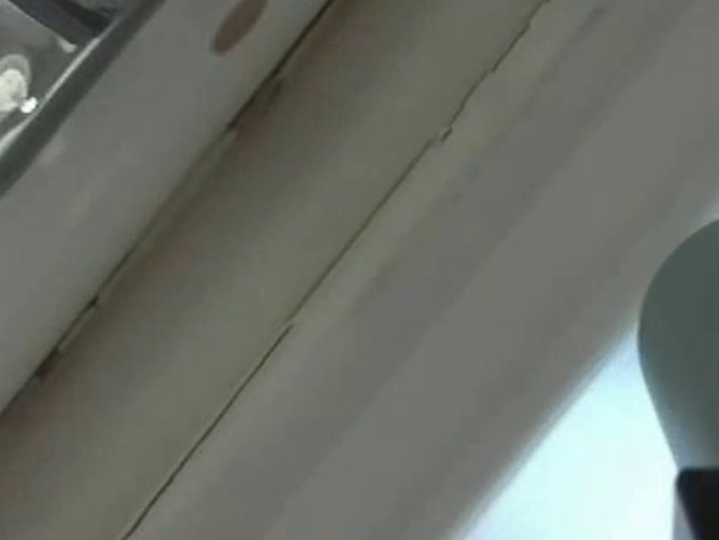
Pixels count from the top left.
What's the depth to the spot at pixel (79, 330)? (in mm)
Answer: ~515 millimetres
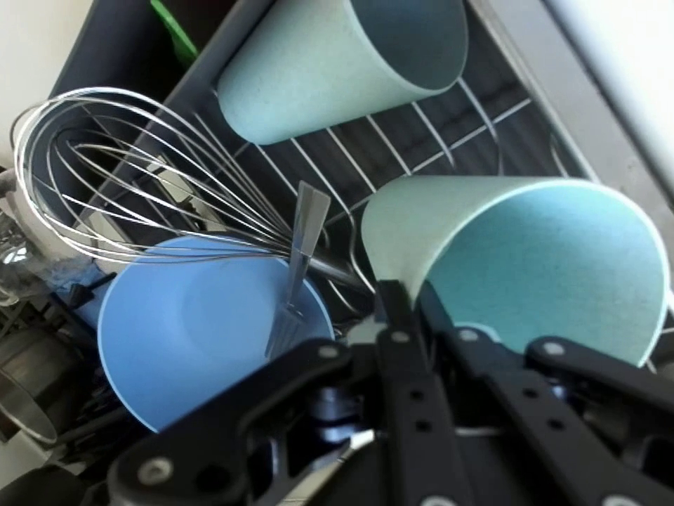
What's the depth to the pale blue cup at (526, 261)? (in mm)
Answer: ~214 millimetres
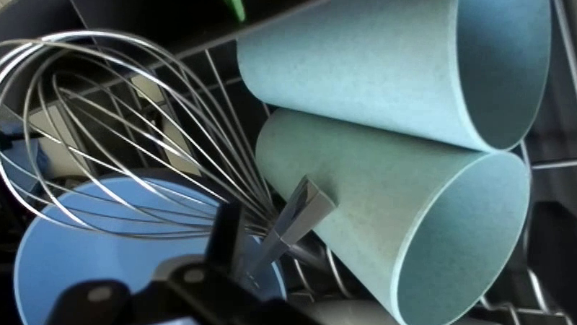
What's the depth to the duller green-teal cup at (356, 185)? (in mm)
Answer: ~233 millimetres
